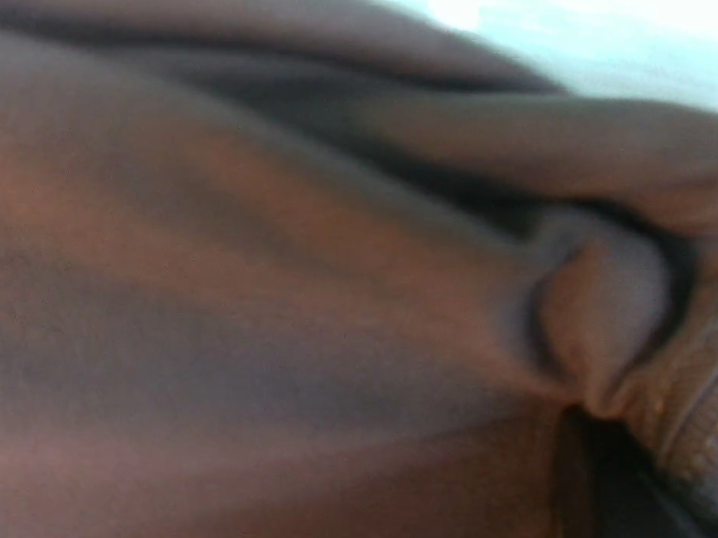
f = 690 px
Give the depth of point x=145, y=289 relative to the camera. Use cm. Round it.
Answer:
11 centimetres
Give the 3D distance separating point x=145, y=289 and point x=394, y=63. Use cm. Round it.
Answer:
5 centimetres
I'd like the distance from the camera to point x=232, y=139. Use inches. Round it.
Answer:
4 inches
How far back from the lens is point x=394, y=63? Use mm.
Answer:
108 millimetres
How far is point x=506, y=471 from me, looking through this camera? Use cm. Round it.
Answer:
12 centimetres
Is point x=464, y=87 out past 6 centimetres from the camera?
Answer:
yes
